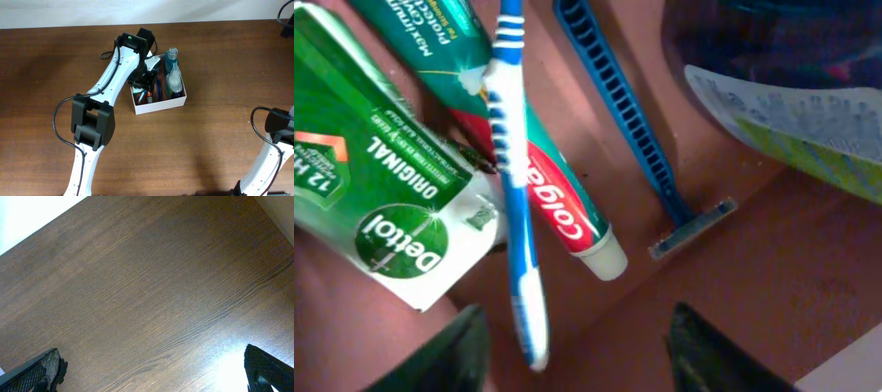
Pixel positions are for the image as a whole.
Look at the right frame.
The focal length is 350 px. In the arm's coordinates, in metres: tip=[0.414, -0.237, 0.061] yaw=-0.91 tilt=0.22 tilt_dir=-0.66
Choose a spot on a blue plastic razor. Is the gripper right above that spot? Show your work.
Blue plastic razor: at (629, 130)
Going straight down, the gripper lands at: (551, 235)
Offset right in the image ≈ 0.035 m
Offset up in the image ≈ 0.037 m
Image right, in the arm's axes = (cos(yaw), sin(yaw)) = (cos(-0.91), sin(-0.91)) = (0.614, -0.790)
Image up, in the arm's axes = (-sin(yaw), cos(yaw)) = (0.790, 0.614)
Move = offset right · image right + offset up · image up = 0.035 · (0.614, -0.790) + 0.037 · (0.790, 0.614) = (0.051, -0.005) m
New position = tip + move = (0.414, -0.237) + (0.051, -0.005) = (0.465, -0.242) m
Distance to move = √(0.051² + (-0.005)²) = 0.051 m
Lined up (within 0.02 m)? 0.051 ≥ 0.02, so no
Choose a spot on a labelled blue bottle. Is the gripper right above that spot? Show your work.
Labelled blue bottle: at (798, 109)
Going straight down, the gripper lands at: (551, 235)
Offset right in the image ≈ 0.054 m
Offset up in the image ≈ 0.056 m
Image right, in the arm's axes = (cos(yaw), sin(yaw)) = (cos(-0.91), sin(-0.91)) = (0.614, -0.790)
Image up, in the arm's axes = (-sin(yaw), cos(yaw)) = (0.790, 0.614)
Move = offset right · image right + offset up · image up = 0.054 · (0.614, -0.790) + 0.056 · (0.790, 0.614) = (0.077, -0.008) m
New position = tip + move = (0.414, -0.237) + (0.077, -0.008) = (0.491, -0.245) m
Distance to move = √(0.077² + (-0.008)²) = 0.077 m
Lined up (within 0.02 m)? 0.077 ≥ 0.02, so no
